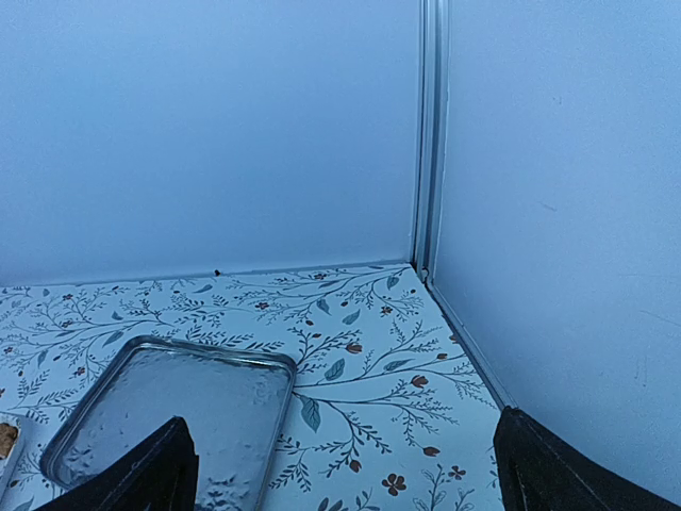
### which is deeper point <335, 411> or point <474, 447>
point <335, 411>

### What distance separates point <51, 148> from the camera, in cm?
around 38.6 cm

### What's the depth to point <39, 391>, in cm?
around 25.8 cm

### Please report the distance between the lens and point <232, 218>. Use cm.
around 48.1 cm

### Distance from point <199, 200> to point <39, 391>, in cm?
around 31.3 cm

